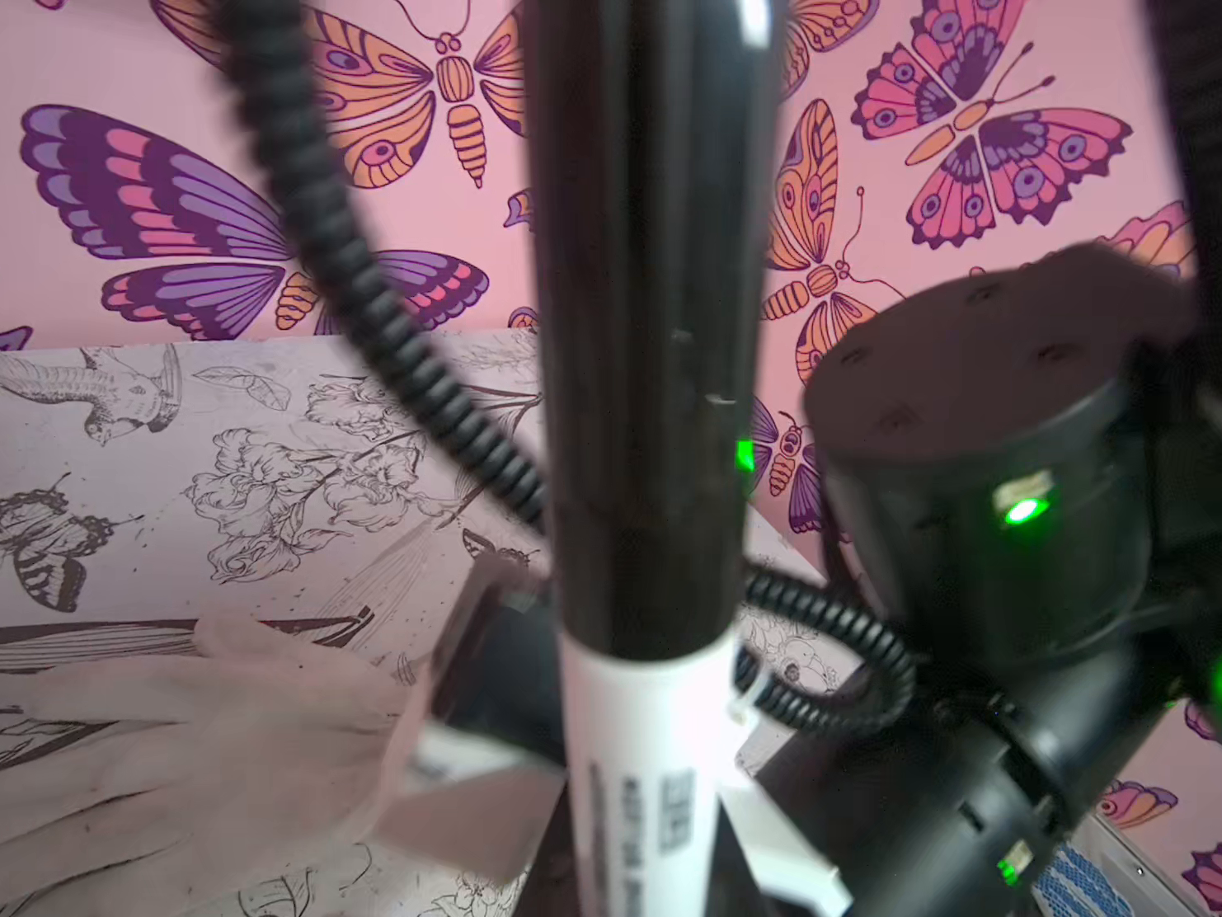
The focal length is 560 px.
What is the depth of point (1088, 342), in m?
0.098
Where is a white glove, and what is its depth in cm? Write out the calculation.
Location: (215, 798)
Opposite edges: (145, 656), (238, 889)
Size in the image = sqrt((238 - 145)**2 + (889 - 656)**2) = 251 px
Physical size ~ 11.6 cm
Depth = focal length * physical size / size in the image = 560 * 11.6 / 251 = 25.9 cm
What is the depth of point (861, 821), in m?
0.125
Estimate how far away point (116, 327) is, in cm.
41.9
